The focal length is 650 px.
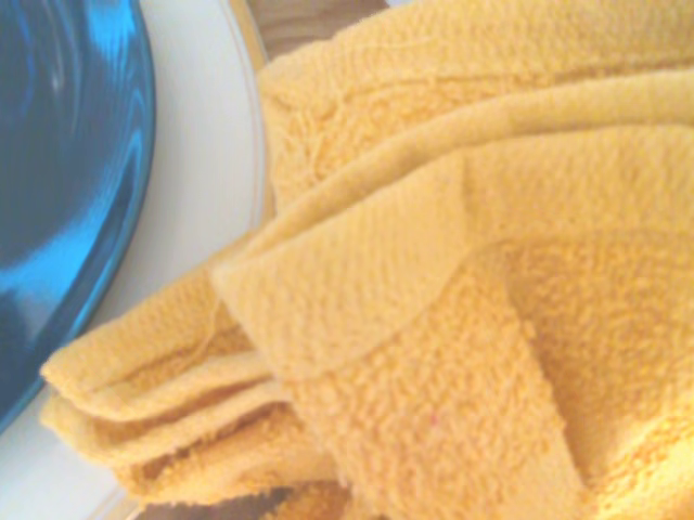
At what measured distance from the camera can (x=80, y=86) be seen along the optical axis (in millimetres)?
176

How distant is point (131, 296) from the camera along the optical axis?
0.535 feet

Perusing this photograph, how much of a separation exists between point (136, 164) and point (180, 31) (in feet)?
0.136

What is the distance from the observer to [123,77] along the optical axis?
0.580 feet

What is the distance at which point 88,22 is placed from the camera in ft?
0.586

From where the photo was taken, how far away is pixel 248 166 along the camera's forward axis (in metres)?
0.174

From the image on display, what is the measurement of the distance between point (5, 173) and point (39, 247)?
0.073ft

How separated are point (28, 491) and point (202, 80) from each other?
4.38 inches

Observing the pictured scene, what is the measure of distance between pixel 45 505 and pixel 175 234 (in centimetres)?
6.9

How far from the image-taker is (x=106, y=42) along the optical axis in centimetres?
17.8

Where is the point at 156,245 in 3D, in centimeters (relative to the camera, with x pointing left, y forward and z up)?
(5.1, 16.8, 0.5)

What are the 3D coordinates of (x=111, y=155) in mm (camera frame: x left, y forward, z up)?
(64, 171, 28)

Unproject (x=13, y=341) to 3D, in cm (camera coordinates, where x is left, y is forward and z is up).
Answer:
(8.1, 15.5, -1.9)

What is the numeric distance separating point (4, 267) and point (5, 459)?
46 millimetres

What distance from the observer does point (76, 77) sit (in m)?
0.176

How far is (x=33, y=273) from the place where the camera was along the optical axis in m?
0.161

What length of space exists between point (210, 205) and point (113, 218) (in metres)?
0.024

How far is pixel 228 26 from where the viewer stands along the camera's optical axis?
0.606 feet
